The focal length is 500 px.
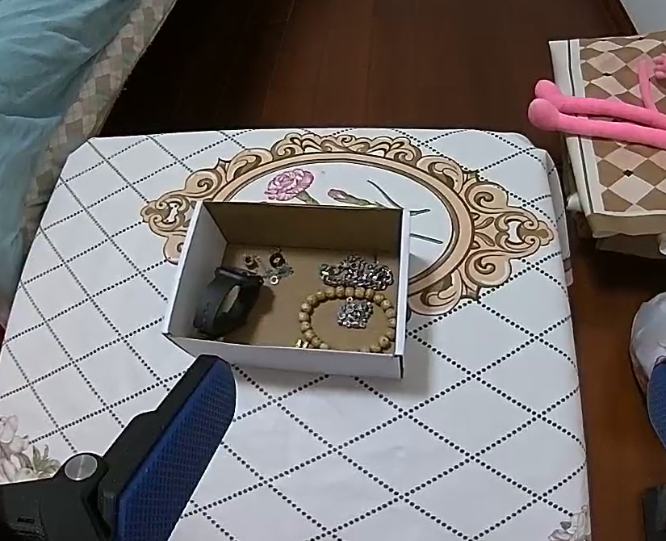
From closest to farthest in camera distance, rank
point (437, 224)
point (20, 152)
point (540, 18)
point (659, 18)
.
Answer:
point (437, 224) < point (20, 152) < point (659, 18) < point (540, 18)

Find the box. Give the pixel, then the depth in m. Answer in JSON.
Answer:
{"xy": [291, 287], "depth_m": 0.445}

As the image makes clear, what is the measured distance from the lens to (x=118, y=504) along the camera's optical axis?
0.238 ft

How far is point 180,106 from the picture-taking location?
1.212m

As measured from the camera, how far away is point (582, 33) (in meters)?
1.182

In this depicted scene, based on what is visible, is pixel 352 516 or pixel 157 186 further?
pixel 157 186

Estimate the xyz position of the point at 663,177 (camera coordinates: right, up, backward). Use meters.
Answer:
(0.543, 0.148, -0.685)

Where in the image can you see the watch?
(227,299)

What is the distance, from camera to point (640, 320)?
2.461ft

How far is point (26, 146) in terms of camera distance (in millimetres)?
501

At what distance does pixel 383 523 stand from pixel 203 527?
14.7 centimetres

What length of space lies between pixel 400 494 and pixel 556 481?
12.2 centimetres

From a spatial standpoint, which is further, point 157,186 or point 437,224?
point 157,186

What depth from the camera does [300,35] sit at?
128.7 centimetres

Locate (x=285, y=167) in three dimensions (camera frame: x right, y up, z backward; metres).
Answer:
(-0.051, 0.105, -0.509)

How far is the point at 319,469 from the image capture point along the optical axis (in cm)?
37.4

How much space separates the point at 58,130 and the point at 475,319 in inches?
22.56

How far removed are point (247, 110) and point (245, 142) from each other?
27.57 inches

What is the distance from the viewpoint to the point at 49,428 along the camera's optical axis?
1.357 feet
